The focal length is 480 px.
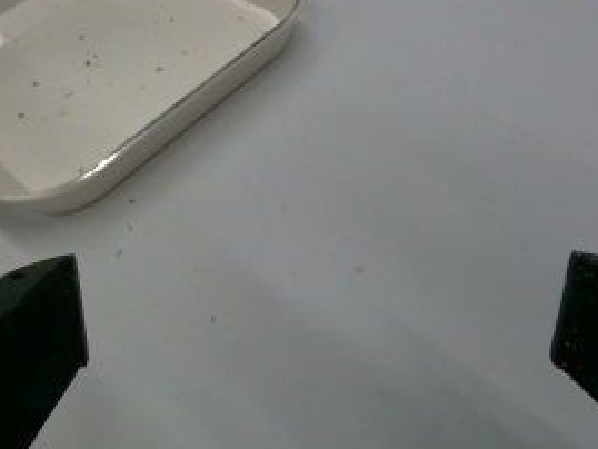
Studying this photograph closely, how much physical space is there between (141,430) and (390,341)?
0.071m

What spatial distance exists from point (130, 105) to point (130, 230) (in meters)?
0.058

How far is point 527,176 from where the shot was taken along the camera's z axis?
0.163 metres

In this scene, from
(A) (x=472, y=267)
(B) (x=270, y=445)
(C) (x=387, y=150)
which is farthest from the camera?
(C) (x=387, y=150)

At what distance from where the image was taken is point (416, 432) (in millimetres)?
121

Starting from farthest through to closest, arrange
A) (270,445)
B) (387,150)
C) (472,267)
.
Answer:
(387,150) → (472,267) → (270,445)

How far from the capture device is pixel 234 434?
12.2 centimetres

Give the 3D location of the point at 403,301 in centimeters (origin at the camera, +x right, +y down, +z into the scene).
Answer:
(3.0, 2.2, 14.1)

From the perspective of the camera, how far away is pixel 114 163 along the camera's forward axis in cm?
15.6

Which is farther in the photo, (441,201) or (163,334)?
(441,201)

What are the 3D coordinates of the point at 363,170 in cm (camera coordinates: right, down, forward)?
(2.2, -1.9, 16.8)

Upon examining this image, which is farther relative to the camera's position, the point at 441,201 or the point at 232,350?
the point at 441,201

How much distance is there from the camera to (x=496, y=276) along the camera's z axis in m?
0.143

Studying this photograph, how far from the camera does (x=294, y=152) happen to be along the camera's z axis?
174 mm

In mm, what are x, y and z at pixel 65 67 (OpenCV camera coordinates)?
(-101, -68, 205)

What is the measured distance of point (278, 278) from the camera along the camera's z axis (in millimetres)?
146

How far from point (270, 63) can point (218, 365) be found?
128 millimetres

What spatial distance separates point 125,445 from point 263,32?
0.169 metres

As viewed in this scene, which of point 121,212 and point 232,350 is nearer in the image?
point 232,350

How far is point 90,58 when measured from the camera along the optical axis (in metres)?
0.207

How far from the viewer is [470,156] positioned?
16.9 cm

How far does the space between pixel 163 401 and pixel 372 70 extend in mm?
145

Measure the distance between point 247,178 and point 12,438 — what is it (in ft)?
0.383
